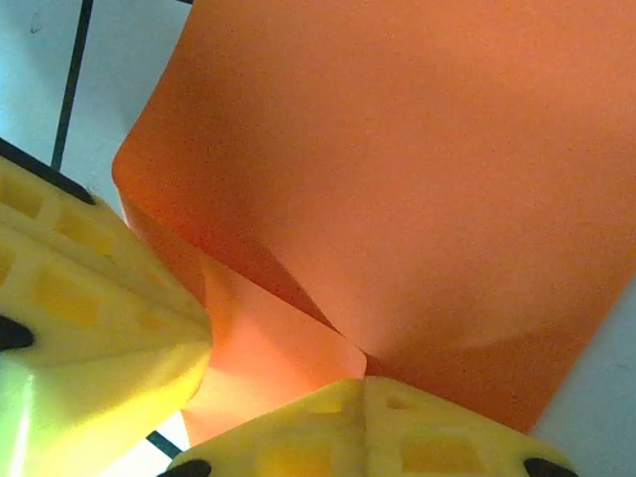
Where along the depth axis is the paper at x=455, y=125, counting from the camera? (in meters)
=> 0.083m.
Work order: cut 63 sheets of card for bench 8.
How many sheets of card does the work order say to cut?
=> The work order says to cut 63 sheets of card.
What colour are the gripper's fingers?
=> Yellow, with black parts.
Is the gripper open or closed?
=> It is open.
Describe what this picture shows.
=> A close-up of a gripper's two yellow fingers beside a folded or curled orange sheet, lying on a pale surface with dark lines.
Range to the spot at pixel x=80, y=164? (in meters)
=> 0.131m.
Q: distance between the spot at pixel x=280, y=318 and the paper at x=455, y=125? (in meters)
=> 0.051m.
